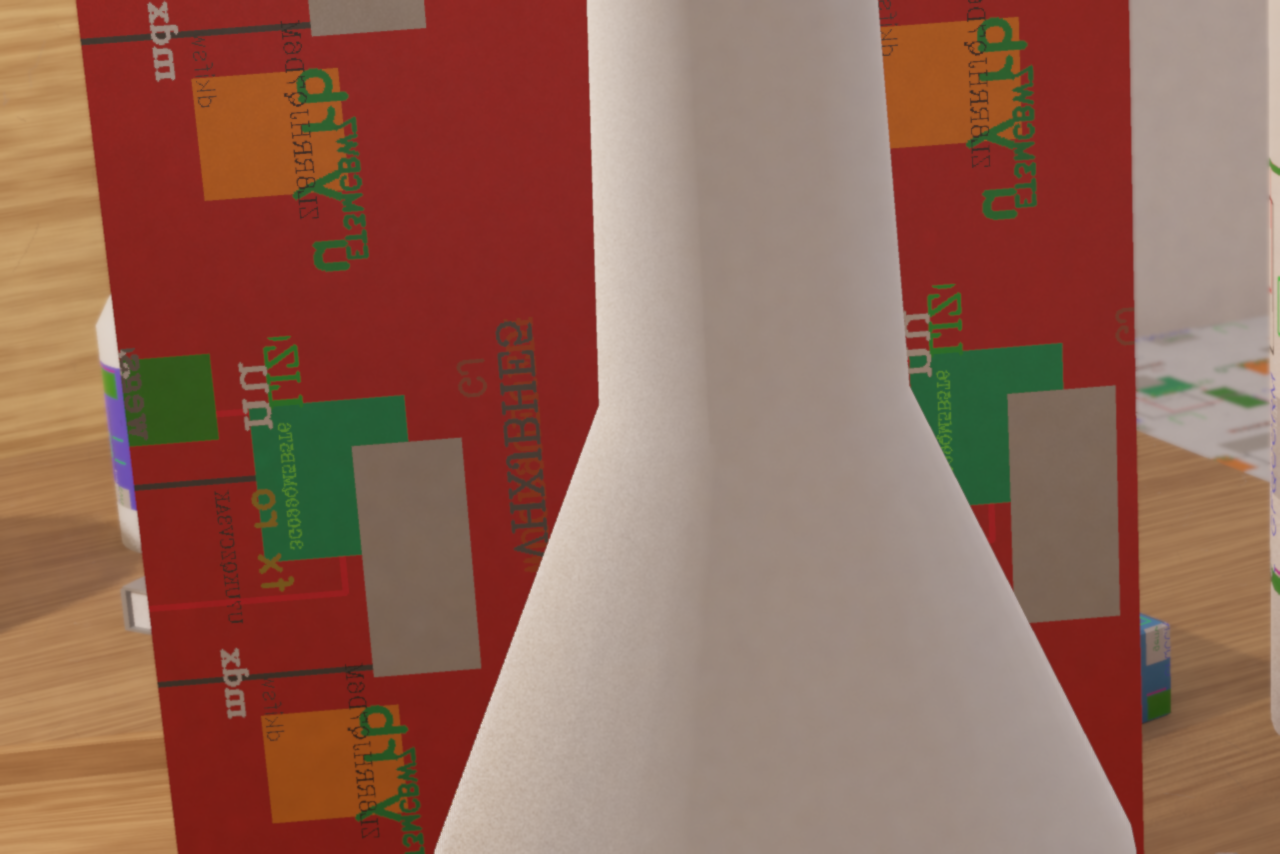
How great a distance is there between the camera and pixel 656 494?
0.984ft

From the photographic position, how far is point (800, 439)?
29.7 cm

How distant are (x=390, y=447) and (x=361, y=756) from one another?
0.067m

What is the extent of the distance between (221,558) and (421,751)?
58 mm

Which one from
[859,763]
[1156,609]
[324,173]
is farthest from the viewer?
[1156,609]

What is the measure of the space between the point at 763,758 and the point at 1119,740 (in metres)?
0.350

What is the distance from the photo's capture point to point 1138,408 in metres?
3.421

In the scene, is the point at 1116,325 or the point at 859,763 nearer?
the point at 859,763

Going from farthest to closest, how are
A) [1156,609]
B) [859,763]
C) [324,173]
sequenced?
[1156,609]
[324,173]
[859,763]

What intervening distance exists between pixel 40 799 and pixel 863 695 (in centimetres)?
55.4

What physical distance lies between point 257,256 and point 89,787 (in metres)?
0.274

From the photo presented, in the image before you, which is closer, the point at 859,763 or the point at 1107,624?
the point at 859,763

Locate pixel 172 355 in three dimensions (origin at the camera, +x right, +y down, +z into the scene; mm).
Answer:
(-92, -14, 594)

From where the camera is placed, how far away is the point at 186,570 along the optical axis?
60.7 cm

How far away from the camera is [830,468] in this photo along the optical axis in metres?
0.298

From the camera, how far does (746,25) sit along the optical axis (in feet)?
0.940

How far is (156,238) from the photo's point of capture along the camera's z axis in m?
0.587

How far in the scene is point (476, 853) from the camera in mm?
312

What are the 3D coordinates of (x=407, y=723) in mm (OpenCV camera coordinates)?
(-48, 61, 620)

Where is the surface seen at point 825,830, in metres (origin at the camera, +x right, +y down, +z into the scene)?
(0.018, 0.039, 0.293)

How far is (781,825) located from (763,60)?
7.4 cm

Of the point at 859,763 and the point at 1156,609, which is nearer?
the point at 859,763

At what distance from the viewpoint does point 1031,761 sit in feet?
1.001
